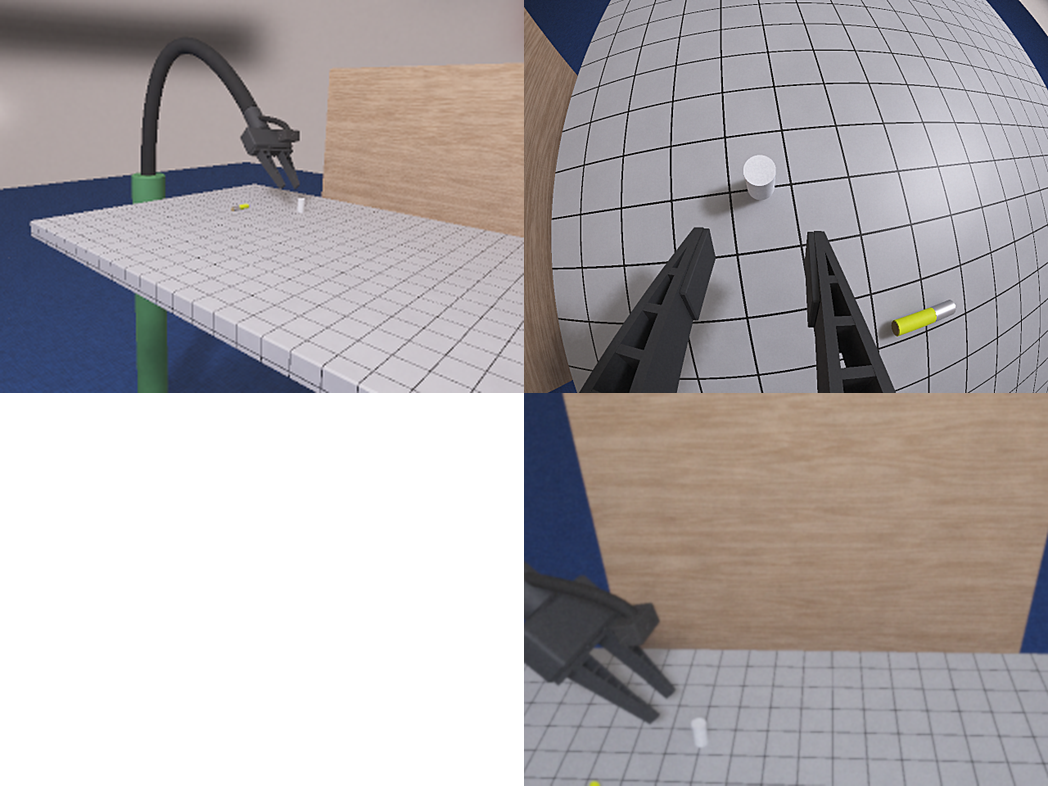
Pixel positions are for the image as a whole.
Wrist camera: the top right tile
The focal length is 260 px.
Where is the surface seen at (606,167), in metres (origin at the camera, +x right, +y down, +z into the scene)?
(-0.122, -0.020, 0.144)

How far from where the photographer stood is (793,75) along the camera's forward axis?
17.0 cm

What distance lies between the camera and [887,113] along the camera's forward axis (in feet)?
0.552

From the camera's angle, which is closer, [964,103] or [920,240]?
[920,240]

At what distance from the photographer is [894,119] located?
0.168 metres

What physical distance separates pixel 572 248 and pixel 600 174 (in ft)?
0.177

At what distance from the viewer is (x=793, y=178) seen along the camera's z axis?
0.151 metres

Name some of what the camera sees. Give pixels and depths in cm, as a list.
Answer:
- cap (760, 177): 11.9 cm
- battery (923, 317): 12.5 cm

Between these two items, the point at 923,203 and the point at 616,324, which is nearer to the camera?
the point at 616,324

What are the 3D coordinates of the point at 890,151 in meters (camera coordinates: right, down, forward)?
(0.071, -0.031, 0.161)

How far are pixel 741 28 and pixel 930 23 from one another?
0.208 m

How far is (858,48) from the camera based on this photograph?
0.184 meters

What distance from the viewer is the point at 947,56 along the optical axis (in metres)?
0.195

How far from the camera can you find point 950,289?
0.140 meters

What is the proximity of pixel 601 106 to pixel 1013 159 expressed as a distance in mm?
358

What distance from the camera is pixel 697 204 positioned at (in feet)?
0.468

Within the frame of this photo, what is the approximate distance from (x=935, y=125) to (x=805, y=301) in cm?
15.9
